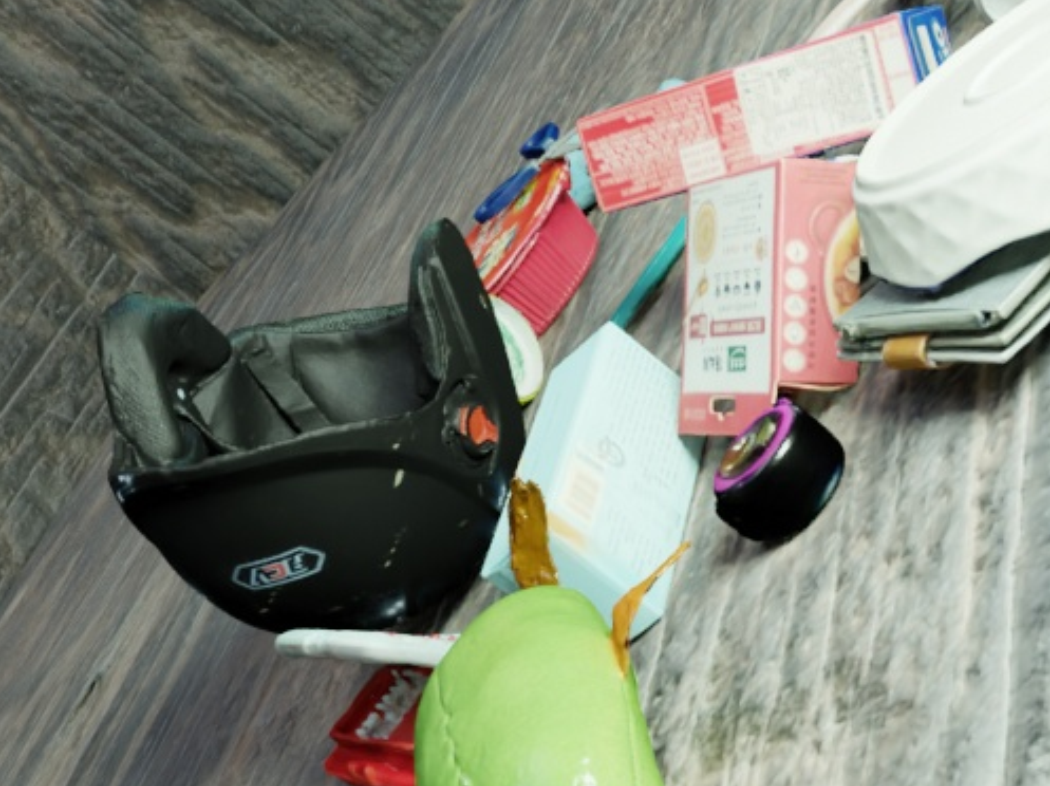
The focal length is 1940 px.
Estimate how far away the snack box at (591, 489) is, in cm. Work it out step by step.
Edges: (639, 342), (563, 588)
Actual size ≈ 12.7 cm
Size in pixels = √((639 − 563)² + (588 − 342)²) = 257 px
Distance = focal length × actual size ÷ size in pixels = 1940 × 12.7 ÷ 257 = 95.9 cm
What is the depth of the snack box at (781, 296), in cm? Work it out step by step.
Edges: (741, 171), (737, 434)
Actual size ≈ 12.6 cm
Size in pixels = √((741 − 737)² + (434 − 171)²) = 263 px
Distance = focal length × actual size ÷ size in pixels = 1940 × 12.6 ÷ 263 = 92.9 cm
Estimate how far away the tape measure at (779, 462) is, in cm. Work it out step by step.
Edges: (727, 525), (825, 426)
Actual size ≈ 6.0 cm
Size in pixels = √((825 − 727)² + (525 − 426)²) = 139 px
Distance = focal length × actual size ÷ size in pixels = 1940 × 6.0 ÷ 139 = 83.7 cm
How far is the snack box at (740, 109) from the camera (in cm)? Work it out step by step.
Edges: (588, 173), (949, 51)
Actual size ≈ 20.3 cm
Size in pixels = √((949 − 588)² + (173 − 51)²) = 381 px
Distance = focal length × actual size ÷ size in pixels = 1940 × 20.3 ÷ 381 = 103.4 cm
